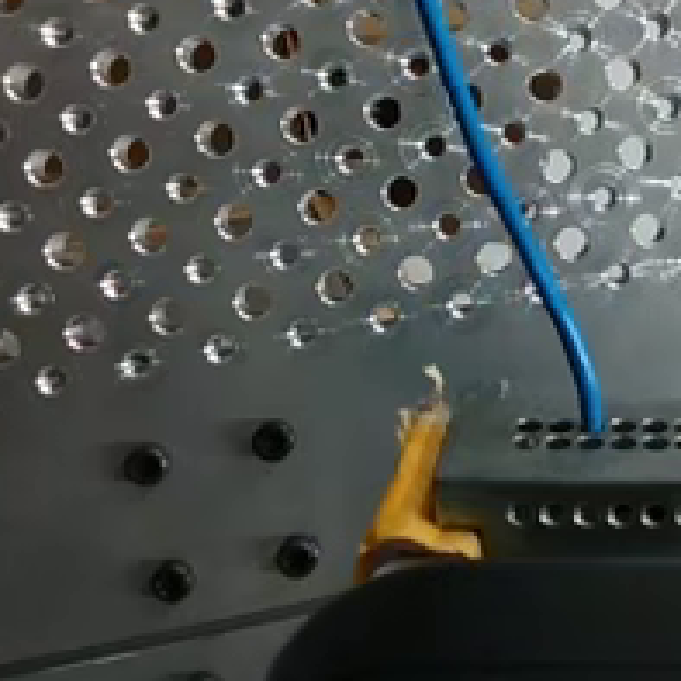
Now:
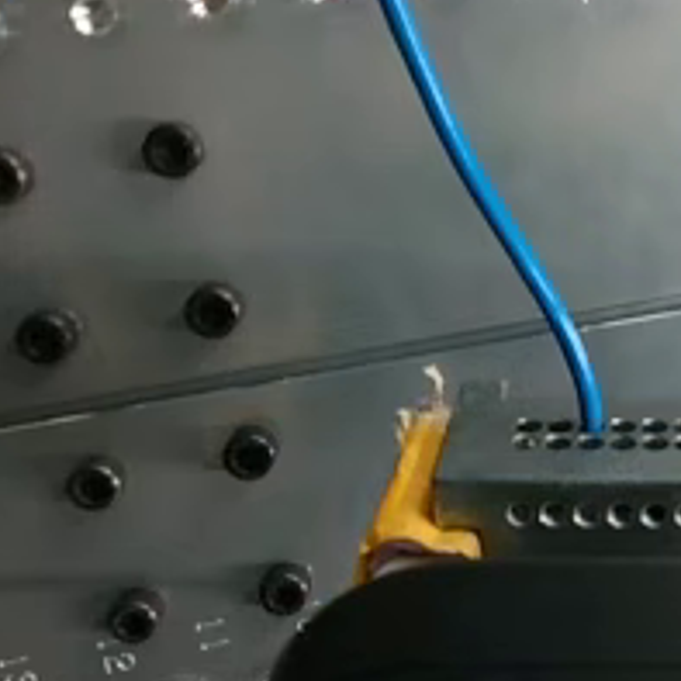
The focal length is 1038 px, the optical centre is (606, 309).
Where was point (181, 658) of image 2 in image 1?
out of view
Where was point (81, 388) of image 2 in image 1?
[200, 618]
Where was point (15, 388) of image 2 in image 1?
[152, 620]
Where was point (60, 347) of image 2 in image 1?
[188, 588]
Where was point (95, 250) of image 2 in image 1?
[216, 515]
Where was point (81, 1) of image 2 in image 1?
[216, 342]
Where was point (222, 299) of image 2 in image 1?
[307, 547]
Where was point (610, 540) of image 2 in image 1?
moved
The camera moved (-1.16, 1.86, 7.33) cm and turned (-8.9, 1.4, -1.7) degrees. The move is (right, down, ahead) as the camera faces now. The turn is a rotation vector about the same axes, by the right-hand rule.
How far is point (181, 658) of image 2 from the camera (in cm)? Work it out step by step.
In image 1: out of view, so can't triangulate
Depth by eye ≈ 21.9 cm
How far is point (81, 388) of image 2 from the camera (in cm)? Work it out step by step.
In image 1: (200, 618)
Lens distortion: small
With the camera's turn undone = (200, 618) rotated by (8.9, -1.4, 1.7) degrees = (178, 439)
Disparity in x = 178 − 81 = 97 px
Pixels from centre = 178 − 606 = -428 px
Depth = (focal length × move right − pixels from centre × move ahead) ÷ disparity = (1038 × (-1.16) − (-428) × 7.33) ÷ 97 = (-1204.08 − (-3137.24)) ÷ 97 = 1933.16 ÷ 97 = 19.9 cm
